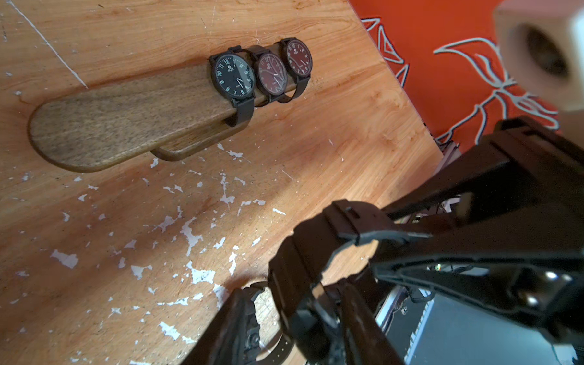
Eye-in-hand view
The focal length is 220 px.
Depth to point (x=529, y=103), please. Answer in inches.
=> 17.5 inches
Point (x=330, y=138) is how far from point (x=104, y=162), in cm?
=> 29.7 centimetres
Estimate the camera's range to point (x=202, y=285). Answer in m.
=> 0.228 metres
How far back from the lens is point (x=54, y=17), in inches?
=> 8.7 inches
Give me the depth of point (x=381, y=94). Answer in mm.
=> 478 millimetres
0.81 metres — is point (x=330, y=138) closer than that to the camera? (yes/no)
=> yes
